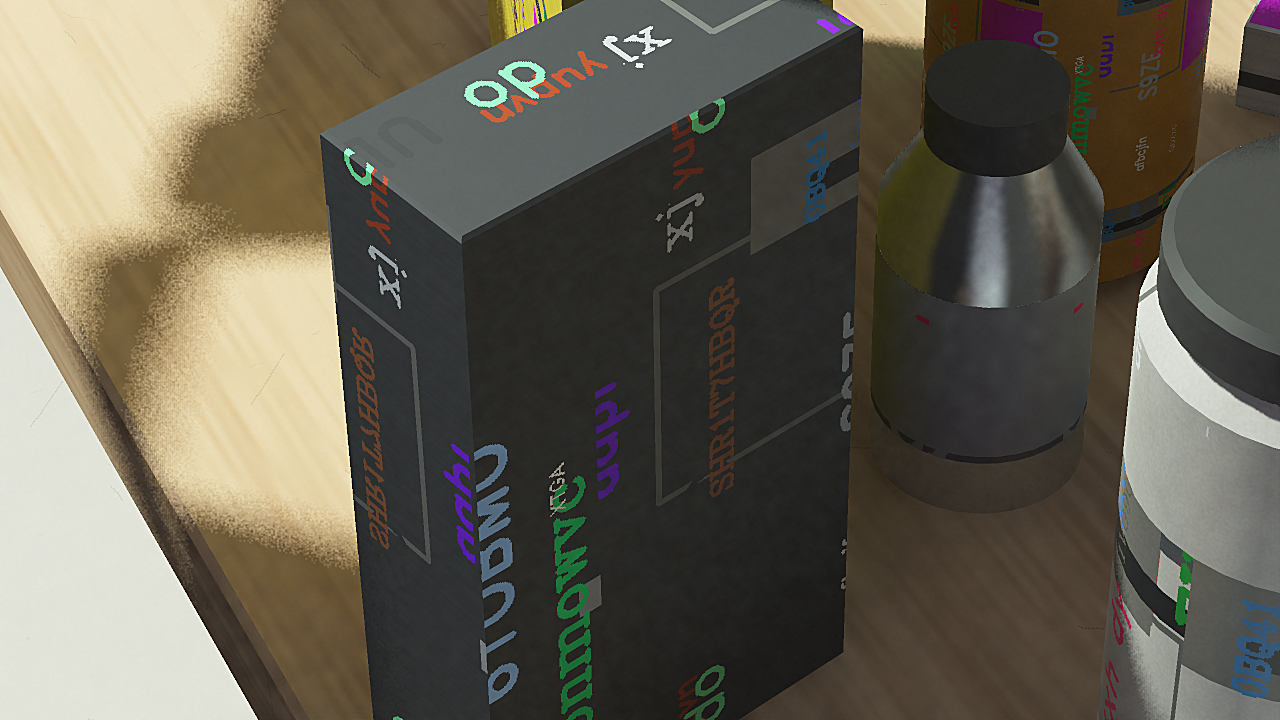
Q1. What's the z-distance of the surface at x=865, y=225 from the camera? Answer in a sentence.
A1. The surface at x=865, y=225 sits 34.6 inches from the camera.

Q2. Can you tell how far the bottle @ x=985, y=287 is from the camera? Answer in a sentence.
A2. Along the camera's viewing axis, the bottle @ x=985, y=287 is 30.0 inches out.

Q3. What depth does the camera see the surface at x=518, y=255 at? Answer in a sentence.
A3. Along the camera's viewing axis, the surface at x=518, y=255 is 24.9 inches out.

